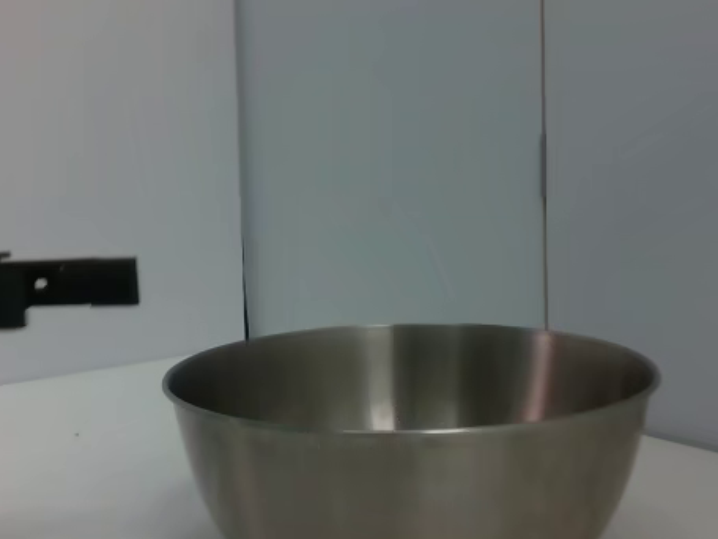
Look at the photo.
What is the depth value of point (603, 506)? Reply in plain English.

It's roughly 0.389 metres from the lens.

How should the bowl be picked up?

Grip its rim with one finger inside and one outside, and lift it slowly while keeping it level.

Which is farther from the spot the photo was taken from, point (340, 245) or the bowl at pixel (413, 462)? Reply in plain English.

I think point (340, 245).

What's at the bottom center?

A silver metal bowl

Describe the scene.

A shiny metal bowl sits on a white surface in front of pale, bluish-grey panels. A black piece, probably part of the gripper, reaches in from the left edge.

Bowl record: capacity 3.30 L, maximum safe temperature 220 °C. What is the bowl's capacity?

3.30 L

